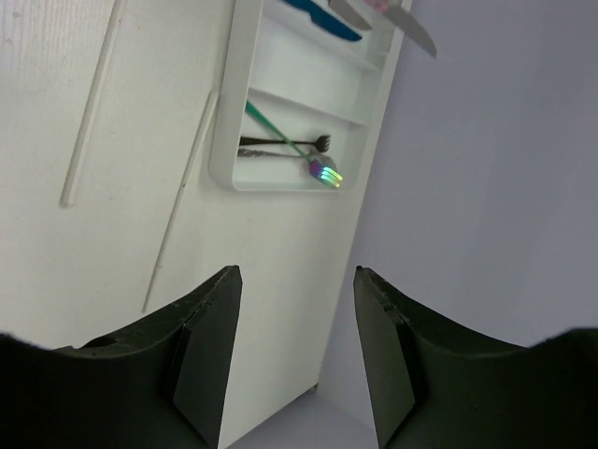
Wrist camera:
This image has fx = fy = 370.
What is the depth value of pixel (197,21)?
Pixel (197,21) sits about 12.8 in away.

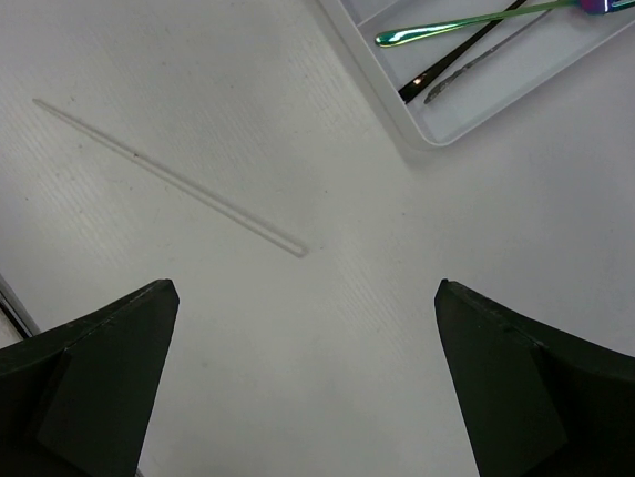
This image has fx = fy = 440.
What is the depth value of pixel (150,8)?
Pixel (150,8) sits about 12.4 in away.

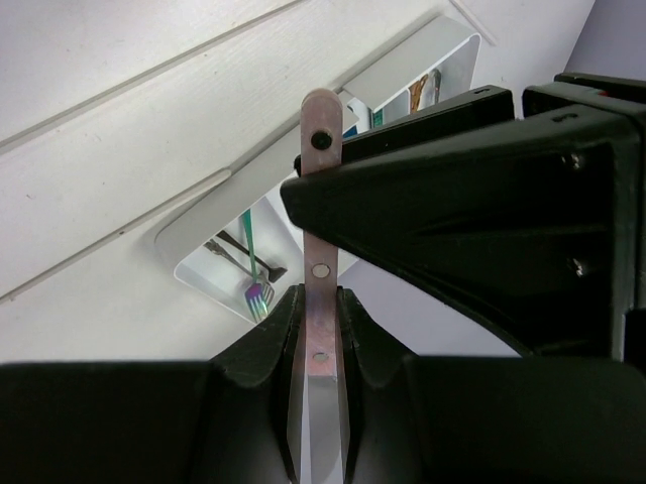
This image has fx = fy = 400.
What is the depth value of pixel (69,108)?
Pixel (69,108) sits about 8.7 in away.

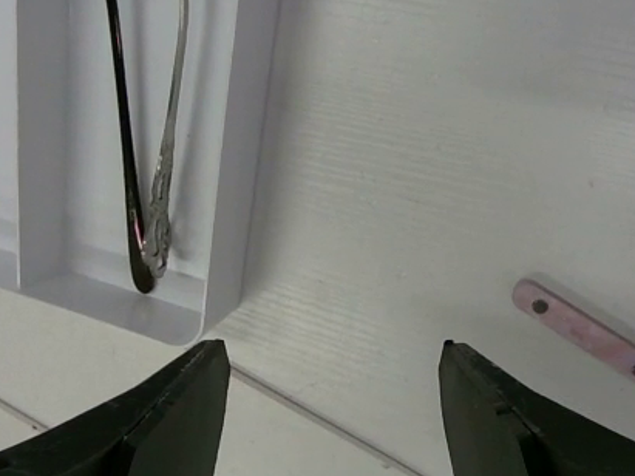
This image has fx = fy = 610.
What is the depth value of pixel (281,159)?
Pixel (281,159) sits about 10.6 in away.

